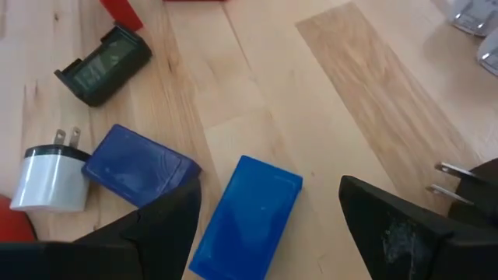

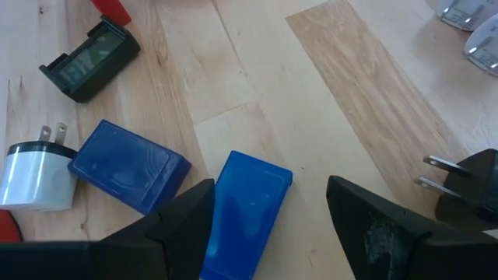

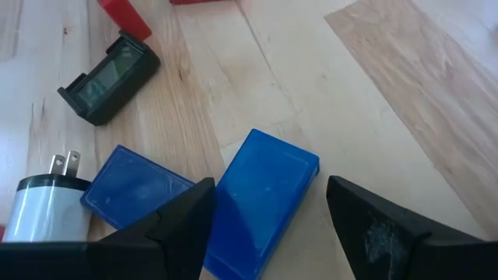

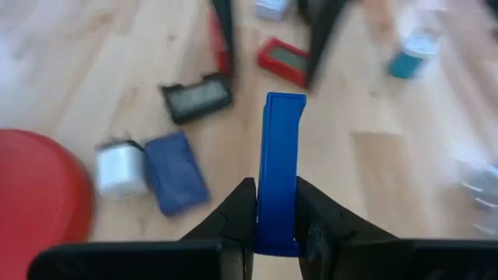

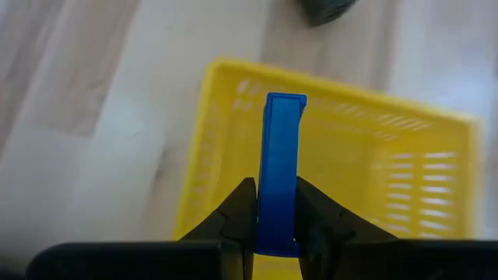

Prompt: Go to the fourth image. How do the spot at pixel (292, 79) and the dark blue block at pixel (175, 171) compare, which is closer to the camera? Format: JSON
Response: {"answer": "dark blue block at pixel (175, 171)"}

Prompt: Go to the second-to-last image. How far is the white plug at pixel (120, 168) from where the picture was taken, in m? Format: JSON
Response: {"answer_m": 0.170}

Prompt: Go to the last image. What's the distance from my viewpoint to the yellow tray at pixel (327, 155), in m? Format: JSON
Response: {"answer_m": 0.181}

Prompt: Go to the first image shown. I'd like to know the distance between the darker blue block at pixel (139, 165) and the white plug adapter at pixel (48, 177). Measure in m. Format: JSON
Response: {"answer_m": 0.047}

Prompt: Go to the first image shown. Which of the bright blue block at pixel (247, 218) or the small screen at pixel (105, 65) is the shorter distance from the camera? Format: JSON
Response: {"answer": "bright blue block"}

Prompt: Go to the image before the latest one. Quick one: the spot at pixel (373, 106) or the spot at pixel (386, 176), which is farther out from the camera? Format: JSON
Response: {"answer": "spot at pixel (373, 106)"}

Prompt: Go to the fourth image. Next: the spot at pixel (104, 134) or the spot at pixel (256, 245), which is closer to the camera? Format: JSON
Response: {"answer": "spot at pixel (256, 245)"}

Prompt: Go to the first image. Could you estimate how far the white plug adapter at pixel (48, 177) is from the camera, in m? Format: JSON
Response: {"answer_m": 0.134}

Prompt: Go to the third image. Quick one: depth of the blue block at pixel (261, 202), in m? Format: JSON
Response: {"answer_m": 0.097}

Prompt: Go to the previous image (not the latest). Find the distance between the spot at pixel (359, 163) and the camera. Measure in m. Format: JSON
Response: {"answer_m": 0.212}

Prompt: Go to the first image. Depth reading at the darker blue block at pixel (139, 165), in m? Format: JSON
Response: {"answer_m": 0.141}

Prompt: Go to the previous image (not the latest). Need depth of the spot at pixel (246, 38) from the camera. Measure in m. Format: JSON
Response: {"answer_m": 0.295}

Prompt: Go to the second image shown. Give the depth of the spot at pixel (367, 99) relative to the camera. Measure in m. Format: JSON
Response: {"answer_m": 0.151}

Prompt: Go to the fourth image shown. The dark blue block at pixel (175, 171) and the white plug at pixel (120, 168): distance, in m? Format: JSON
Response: {"answer_m": 0.036}

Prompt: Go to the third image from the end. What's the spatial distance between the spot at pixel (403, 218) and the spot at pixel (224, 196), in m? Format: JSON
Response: {"answer_m": 0.061}

